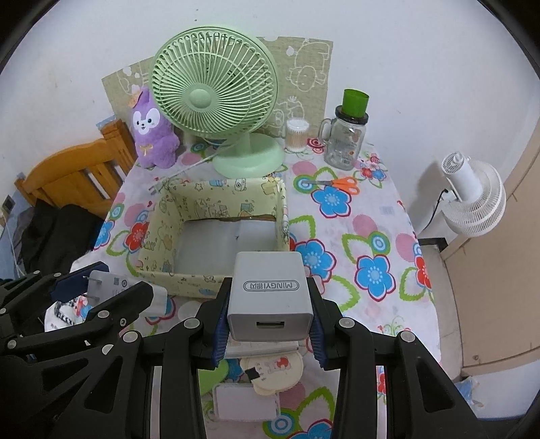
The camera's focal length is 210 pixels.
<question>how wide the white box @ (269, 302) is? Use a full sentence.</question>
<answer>A gripper closing on the white box @ (269, 302) needs an opening of about 0.037 meters.</answer>
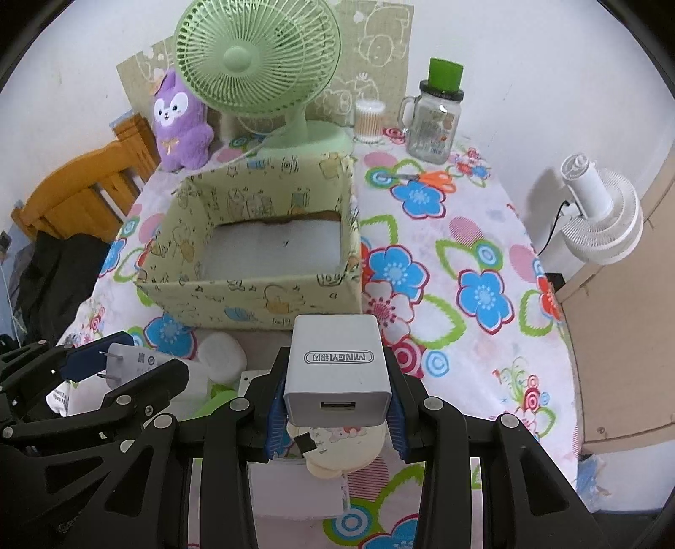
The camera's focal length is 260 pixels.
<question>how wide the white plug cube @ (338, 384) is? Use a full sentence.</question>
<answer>A gripper closing on the white plug cube @ (338, 384) needs an opening of about 0.037 meters.</answer>
